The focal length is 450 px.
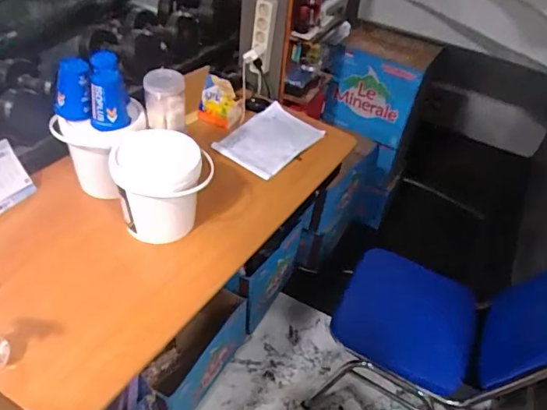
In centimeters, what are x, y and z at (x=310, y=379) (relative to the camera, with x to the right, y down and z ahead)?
(14.8, 69.9, 180.7)

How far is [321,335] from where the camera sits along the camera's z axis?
6.439 feet

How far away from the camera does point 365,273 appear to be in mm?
1740

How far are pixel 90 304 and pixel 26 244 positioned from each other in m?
0.272

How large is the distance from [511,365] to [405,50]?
129.9 centimetres

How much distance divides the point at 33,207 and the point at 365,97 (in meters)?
1.459

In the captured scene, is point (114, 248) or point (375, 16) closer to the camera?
point (114, 248)

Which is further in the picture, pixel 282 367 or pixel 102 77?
pixel 282 367

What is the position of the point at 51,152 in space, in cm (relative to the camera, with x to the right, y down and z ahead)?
(-62.9, -14.9, 128.3)

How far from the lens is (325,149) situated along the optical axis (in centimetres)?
151.4

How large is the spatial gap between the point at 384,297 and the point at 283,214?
698mm

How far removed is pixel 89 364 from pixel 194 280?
28.8cm

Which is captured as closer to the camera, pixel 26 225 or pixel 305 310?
pixel 26 225

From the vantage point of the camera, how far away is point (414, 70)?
192.8 centimetres

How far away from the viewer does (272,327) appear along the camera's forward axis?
6.605 feet

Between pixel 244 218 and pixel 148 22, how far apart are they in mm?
1101

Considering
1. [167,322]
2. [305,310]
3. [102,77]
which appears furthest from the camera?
[305,310]

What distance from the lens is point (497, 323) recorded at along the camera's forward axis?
60.17 inches

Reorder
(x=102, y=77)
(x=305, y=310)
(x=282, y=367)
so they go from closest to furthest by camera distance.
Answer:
(x=102, y=77) < (x=282, y=367) < (x=305, y=310)

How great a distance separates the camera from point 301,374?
182.6cm

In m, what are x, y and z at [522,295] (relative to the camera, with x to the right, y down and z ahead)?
(0.812, 0.294, 1.476)

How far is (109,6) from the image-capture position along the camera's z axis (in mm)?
2361

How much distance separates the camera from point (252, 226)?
121.0cm
